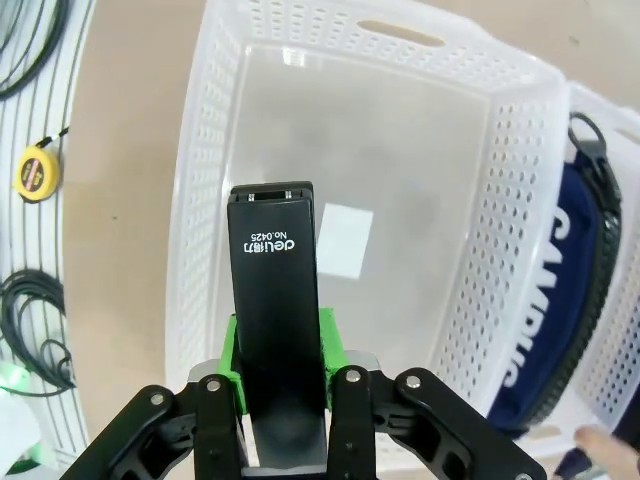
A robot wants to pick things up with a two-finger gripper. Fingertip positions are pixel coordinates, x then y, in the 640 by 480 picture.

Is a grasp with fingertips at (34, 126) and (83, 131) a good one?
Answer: No

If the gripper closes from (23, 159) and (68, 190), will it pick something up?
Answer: Yes

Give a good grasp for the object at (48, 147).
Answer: [[48, 207], [64, 146]]

